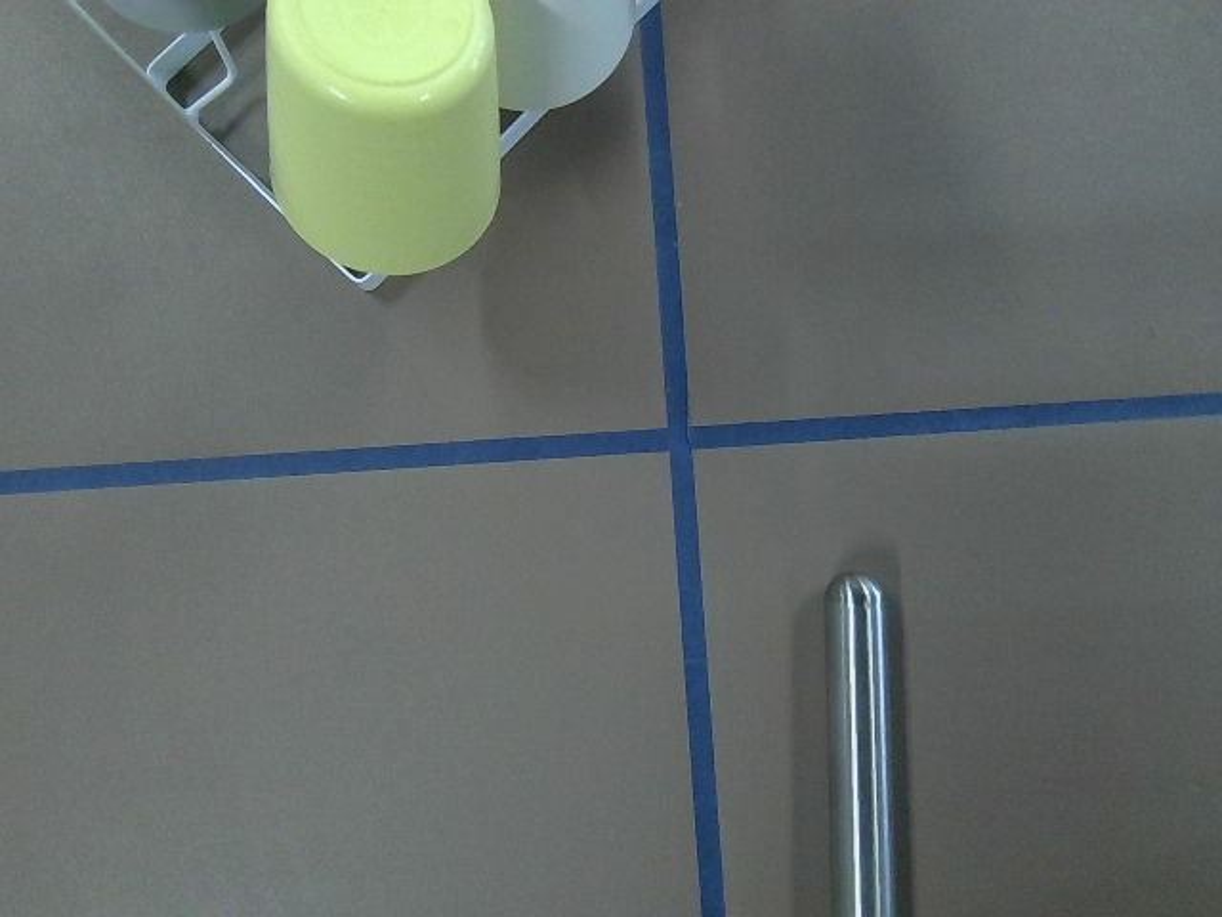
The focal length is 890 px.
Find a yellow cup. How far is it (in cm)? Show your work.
Position in the image: (384, 123)
Edge pixels: (270, 137), (497, 137)
Apparent size = 497 − 270 = 227 px
Real size ≈ 6.4 cm
Distance from the camera = focal length × real size / apparent size = 890 × 6.4 / 227 = 25.1 cm
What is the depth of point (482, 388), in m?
0.377
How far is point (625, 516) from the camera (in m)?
0.374
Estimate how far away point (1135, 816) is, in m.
0.367
